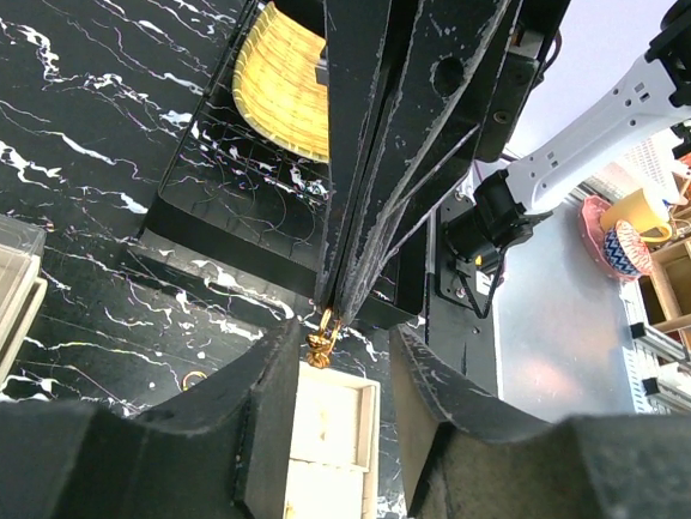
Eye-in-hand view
pixel [270, 411] or pixel [449, 233] in front	pixel [270, 411]
pixel [79, 116] vs pixel [55, 369] farther	pixel [79, 116]
pixel [133, 314] distance to camera	400 millimetres
distance camera to pixel [80, 195]	419 millimetres
estimated 3D distance, pixel [133, 314] to pixel [449, 233]	423 millimetres
